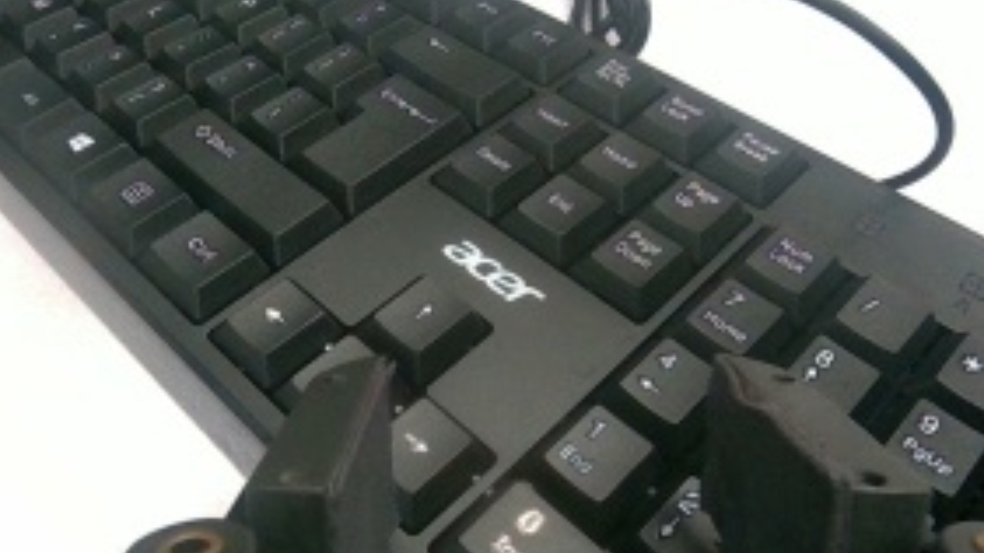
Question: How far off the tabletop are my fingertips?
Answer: 0.030m

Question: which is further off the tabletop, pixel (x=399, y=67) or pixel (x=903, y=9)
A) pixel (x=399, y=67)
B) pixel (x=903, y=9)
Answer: A

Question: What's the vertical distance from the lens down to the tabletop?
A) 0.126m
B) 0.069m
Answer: A

